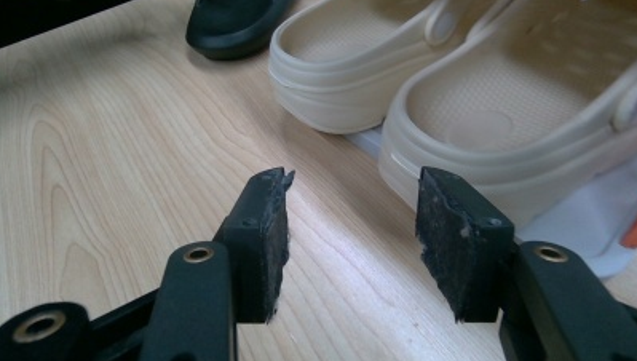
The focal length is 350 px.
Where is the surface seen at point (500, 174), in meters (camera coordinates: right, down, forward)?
(0.074, -0.002, 0.140)

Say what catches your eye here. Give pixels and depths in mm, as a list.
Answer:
- beige clogs (435,82): 180 mm

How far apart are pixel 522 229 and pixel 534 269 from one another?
12.8cm

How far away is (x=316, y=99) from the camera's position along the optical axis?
0.669 ft

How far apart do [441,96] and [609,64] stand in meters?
0.119

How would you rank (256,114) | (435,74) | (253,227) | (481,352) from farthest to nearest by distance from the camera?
1. (256,114)
2. (435,74)
3. (481,352)
4. (253,227)

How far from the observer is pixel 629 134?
0.164m

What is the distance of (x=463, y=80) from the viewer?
0.621ft

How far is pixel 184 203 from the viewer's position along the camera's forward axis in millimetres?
225

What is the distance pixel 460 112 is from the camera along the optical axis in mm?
184

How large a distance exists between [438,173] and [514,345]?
4.6 cm

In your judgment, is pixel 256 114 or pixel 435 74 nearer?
pixel 435 74

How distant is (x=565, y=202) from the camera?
0.595ft

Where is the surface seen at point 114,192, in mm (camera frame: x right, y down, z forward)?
(-139, 8, 239)

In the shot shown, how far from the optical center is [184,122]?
0.275 meters

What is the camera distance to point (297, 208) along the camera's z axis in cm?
21.3

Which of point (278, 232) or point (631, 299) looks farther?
point (631, 299)
